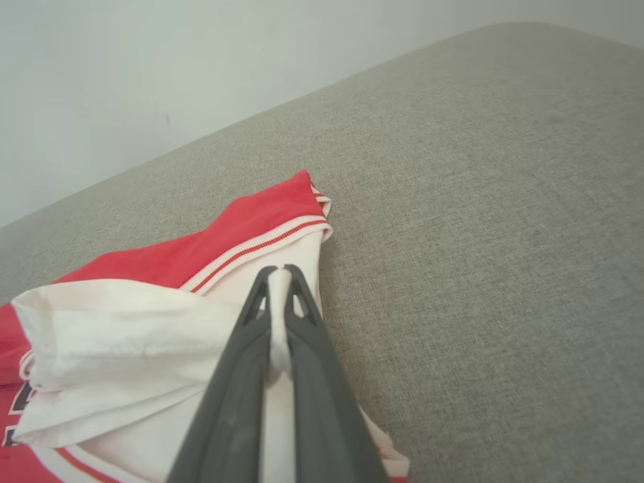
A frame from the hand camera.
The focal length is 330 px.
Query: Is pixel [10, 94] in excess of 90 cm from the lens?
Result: no
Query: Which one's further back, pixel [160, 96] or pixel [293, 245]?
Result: pixel [160, 96]
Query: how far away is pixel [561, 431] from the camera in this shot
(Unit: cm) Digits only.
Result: 10.6
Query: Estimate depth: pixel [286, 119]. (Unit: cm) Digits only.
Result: 33.0
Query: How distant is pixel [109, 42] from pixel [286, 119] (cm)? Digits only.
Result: 33.6
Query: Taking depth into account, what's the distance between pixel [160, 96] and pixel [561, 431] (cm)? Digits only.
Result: 59.4
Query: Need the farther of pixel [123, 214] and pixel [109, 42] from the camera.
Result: pixel [109, 42]
